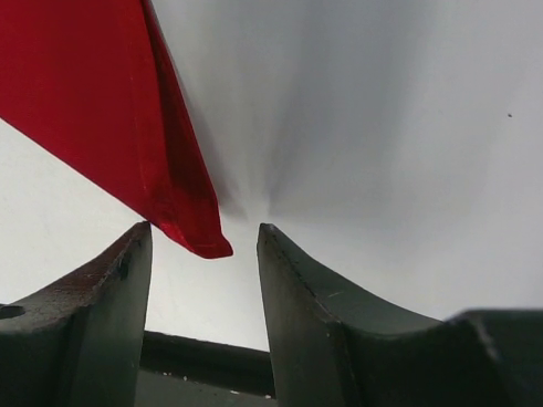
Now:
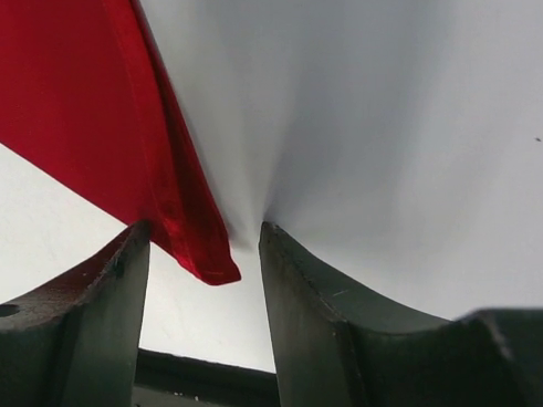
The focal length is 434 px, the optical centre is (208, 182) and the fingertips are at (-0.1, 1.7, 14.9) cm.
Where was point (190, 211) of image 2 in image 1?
[183, 188]
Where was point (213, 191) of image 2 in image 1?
[209, 164]
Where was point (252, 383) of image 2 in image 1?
[241, 363]
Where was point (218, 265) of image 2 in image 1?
[209, 240]
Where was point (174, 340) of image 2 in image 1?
[165, 317]
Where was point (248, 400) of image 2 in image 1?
[236, 380]
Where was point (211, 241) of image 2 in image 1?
[204, 217]
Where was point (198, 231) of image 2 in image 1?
[190, 208]
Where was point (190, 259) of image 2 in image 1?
[182, 235]
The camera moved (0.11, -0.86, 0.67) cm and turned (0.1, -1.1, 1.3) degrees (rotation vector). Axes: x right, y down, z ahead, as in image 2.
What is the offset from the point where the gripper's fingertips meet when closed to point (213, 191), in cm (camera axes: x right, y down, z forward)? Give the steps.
Match in image 1: (209, 164)
Lens distortion: small
Corrected for the turn = (209, 164) rotated by (-0.1, 1.1, -1.3) degrees = (217, 165)
Parallax in y = 165 - 191 = -26 px
Pixels from centre = 165 - 182 = -17 px
Depth = (focal length * move down - pixels from centre * move ahead) / parallax = (434 * (-0.86) - (-17) * 0.67) / (-26) = (-373.24 - (-11.39)) / (-26) = -361.85 / (-26) = 13.9 cm
Right of the camera = (x - centre x) * depth / focal length = (213 - 208) * 13.9 / 434 = 0.2 cm
Down from the camera = (y - centre y) * depth / focal length = (191 - 182) * 13.9 / 434 = 0.3 cm
From the fingertips = (right, down, depth) - fingertips = (0.2, 0.3, 13.9) - (-0.1, 1.7, 14.9) = (0.3, -1.4, -1.0) cm
Between the fingers? maybe
